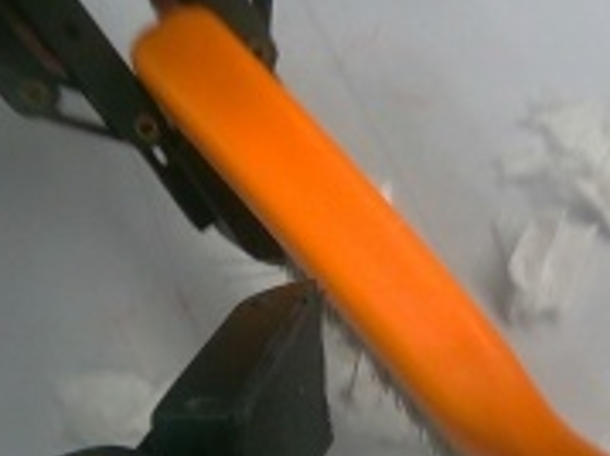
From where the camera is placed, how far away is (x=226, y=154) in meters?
0.154

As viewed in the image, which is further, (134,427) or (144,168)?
(144,168)

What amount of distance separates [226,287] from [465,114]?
0.123m

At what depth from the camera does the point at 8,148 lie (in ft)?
1.025

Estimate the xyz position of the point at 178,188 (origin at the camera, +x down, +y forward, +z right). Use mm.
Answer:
(-9, 183, -28)

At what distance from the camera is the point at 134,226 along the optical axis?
0.290 m

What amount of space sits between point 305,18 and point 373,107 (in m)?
0.059

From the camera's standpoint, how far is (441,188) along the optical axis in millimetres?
290

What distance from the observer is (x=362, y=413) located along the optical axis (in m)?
0.235

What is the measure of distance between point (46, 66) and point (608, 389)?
19.2 centimetres

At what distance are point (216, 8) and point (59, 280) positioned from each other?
0.458 feet

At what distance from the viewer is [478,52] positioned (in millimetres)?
330

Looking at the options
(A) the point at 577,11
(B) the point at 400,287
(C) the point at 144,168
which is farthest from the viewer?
(A) the point at 577,11

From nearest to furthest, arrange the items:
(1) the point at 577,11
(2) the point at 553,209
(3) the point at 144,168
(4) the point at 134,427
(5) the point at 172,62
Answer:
(5) the point at 172,62 < (4) the point at 134,427 < (2) the point at 553,209 < (3) the point at 144,168 < (1) the point at 577,11

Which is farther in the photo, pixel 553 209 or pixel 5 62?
pixel 553 209

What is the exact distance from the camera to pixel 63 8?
0.159 m

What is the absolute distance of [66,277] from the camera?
11.00 inches

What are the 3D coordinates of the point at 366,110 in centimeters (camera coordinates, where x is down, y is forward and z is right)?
(-4.9, 31.5, 2.7)

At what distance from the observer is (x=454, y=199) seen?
0.942ft

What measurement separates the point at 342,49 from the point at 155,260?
0.126 metres

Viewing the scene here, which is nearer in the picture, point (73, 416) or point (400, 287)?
point (400, 287)

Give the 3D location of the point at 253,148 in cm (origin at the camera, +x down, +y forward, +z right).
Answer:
(-1.5, 15.2, -0.9)

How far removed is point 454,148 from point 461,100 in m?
0.026
